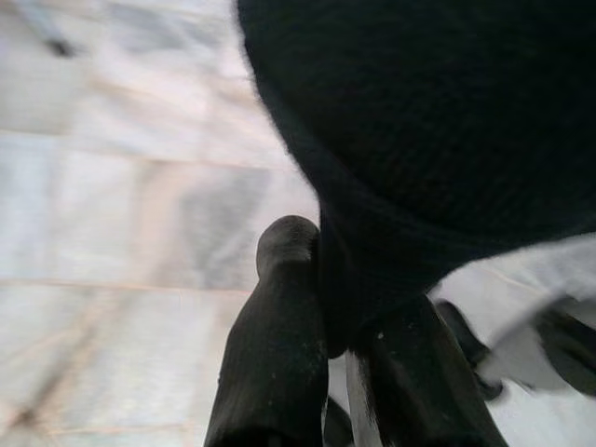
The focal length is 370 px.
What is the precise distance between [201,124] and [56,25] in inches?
16.02

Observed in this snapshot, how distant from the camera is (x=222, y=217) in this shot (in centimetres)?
70.8

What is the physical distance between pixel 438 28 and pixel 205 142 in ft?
2.467

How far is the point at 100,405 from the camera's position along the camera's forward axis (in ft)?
1.978

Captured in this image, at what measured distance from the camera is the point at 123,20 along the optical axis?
0.821 meters

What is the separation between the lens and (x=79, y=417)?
1.954 feet

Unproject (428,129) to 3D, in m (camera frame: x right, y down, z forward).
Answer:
(0.019, -0.014, 0.056)

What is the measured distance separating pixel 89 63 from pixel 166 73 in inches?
6.60

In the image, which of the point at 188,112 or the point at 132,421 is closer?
the point at 132,421

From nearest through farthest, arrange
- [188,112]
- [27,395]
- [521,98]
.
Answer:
[521,98] → [27,395] → [188,112]

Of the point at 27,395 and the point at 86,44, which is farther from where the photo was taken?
the point at 86,44

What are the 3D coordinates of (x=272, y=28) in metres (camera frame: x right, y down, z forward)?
(-0.005, -0.034, 0.063)

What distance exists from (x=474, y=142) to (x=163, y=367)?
0.675m

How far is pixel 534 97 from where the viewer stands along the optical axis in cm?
5.1

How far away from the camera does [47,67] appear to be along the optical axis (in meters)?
0.797

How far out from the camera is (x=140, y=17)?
0.825 meters

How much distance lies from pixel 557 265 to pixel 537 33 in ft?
2.839

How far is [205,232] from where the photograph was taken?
69.7 cm

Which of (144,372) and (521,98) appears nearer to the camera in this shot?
(521,98)

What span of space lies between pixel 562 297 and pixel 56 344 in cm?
73.3

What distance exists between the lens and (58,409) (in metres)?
0.596

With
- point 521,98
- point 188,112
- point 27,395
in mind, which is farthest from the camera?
point 188,112

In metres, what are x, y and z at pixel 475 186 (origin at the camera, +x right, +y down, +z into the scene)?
(0.029, -0.006, 0.061)
